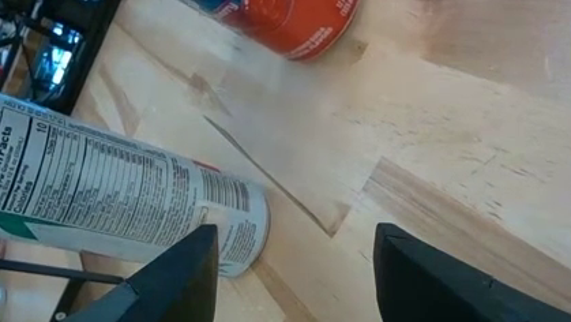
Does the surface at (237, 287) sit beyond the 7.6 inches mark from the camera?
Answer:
yes
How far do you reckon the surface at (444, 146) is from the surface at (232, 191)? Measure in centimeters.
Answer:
10 centimeters
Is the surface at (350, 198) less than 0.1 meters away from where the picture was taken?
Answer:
no
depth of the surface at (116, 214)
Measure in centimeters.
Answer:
18 centimeters
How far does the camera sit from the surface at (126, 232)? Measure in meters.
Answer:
0.19 meters
